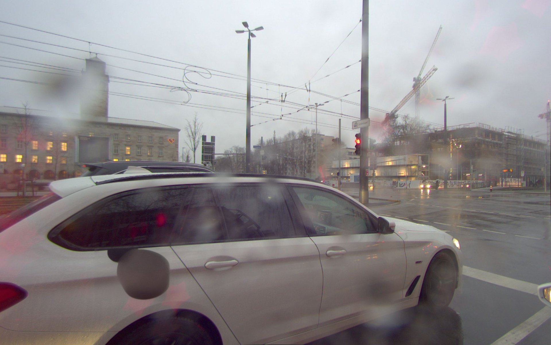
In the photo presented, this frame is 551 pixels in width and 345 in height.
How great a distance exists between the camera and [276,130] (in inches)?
923

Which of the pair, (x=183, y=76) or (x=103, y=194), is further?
(x=183, y=76)

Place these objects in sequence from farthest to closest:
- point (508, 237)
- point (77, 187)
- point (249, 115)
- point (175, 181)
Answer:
point (249, 115), point (508, 237), point (175, 181), point (77, 187)

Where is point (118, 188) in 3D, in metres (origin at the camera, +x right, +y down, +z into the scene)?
(-0.99, 0.08, 1.76)

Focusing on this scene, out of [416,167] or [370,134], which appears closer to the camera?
[370,134]

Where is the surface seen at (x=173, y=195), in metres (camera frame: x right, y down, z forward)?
(-0.75, 0.15, 2.04)

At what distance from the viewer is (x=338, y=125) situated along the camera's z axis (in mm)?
15270

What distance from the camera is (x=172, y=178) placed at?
6.59ft

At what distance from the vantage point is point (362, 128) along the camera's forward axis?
1467 cm

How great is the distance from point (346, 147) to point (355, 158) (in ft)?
2.57

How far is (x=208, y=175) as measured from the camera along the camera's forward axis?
2103 mm

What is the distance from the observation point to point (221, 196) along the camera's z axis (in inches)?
84.9

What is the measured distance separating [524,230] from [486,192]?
36814 mm

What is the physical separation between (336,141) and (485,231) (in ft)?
30.0

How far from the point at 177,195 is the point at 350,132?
14.2m

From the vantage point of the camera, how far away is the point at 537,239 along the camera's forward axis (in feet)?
22.0

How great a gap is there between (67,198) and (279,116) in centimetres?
2038

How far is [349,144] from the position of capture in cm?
1504

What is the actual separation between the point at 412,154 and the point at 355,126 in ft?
228

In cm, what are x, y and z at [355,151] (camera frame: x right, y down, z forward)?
(415, -118, 1495)

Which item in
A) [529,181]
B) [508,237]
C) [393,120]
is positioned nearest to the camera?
[508,237]

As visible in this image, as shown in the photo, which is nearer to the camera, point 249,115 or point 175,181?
point 175,181

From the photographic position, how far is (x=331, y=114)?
15.0 m
